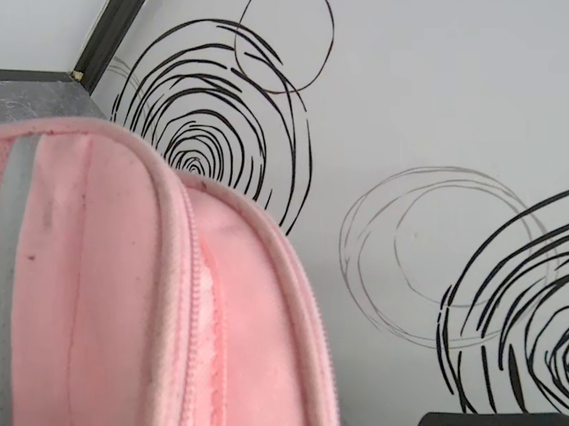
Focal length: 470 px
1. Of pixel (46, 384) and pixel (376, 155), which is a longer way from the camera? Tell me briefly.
Pixel (376, 155) lies farther out.
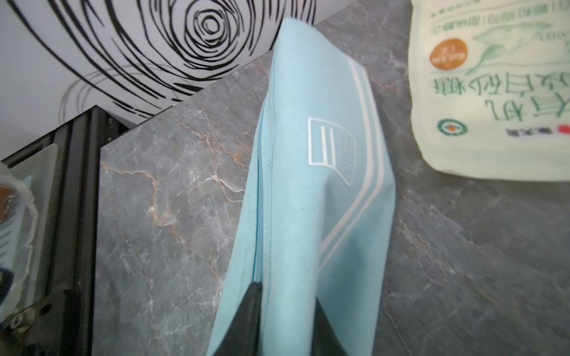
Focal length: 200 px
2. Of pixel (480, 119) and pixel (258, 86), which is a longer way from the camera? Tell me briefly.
Pixel (258, 86) lies farther out.
